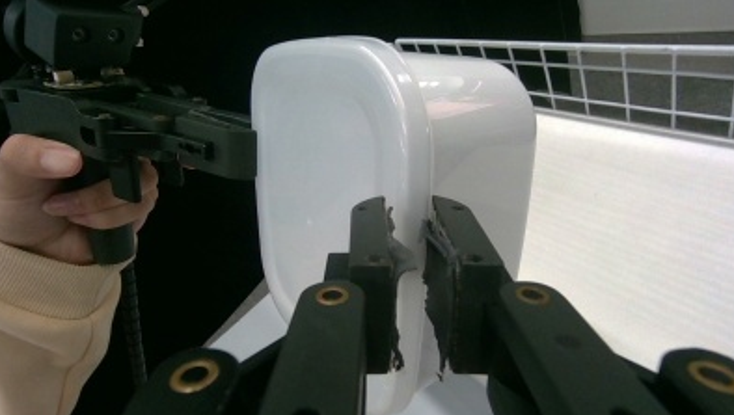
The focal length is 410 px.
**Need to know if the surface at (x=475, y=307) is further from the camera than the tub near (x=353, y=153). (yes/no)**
No.

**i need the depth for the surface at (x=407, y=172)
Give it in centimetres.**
Roughly 10.6 cm.

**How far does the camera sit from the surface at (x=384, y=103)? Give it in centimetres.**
Roughly 11.0 cm.

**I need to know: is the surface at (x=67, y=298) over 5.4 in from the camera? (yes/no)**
Yes.

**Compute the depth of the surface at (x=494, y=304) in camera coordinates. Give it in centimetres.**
Roughly 7.1 cm.

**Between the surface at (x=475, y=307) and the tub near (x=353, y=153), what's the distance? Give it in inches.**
Roughly 3.1 in.

